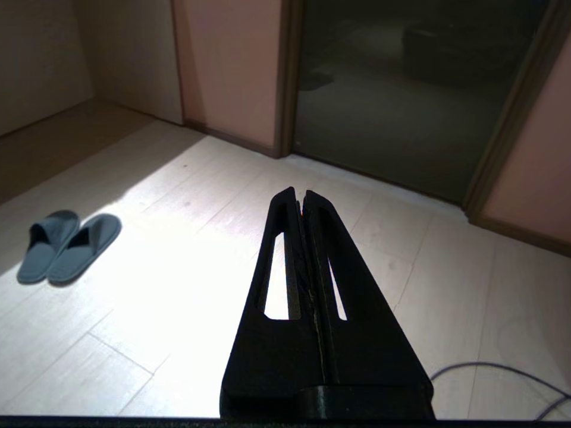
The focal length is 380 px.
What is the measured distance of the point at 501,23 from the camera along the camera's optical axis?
3.240ft

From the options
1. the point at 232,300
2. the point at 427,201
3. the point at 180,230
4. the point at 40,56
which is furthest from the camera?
the point at 40,56

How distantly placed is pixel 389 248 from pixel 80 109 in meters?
1.45

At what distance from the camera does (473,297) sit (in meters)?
1.02

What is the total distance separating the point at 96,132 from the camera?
1543mm

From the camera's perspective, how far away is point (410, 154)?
129.7 cm

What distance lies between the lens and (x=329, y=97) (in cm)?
131.6

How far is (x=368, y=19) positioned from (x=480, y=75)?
0.35 meters

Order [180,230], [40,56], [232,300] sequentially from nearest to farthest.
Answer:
[232,300], [180,230], [40,56]

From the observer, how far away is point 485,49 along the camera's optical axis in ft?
3.40

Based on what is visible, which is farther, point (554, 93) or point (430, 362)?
point (554, 93)

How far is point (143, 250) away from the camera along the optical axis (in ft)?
3.52

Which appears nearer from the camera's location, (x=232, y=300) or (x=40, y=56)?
(x=232, y=300)

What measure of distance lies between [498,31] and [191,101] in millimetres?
1067

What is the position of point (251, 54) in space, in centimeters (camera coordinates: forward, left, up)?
(130.2, 11.6, 53.8)

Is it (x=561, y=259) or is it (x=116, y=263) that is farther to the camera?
(x=561, y=259)

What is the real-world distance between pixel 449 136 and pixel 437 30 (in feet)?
1.03

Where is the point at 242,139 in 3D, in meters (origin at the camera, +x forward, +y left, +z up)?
(1.525, 0.173, 0.295)

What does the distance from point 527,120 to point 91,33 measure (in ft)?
5.29

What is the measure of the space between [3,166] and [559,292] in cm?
179.4

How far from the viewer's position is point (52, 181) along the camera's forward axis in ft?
4.20

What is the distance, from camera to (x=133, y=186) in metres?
1.29

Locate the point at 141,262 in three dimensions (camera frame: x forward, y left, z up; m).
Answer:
(1.040, 0.395, -0.133)
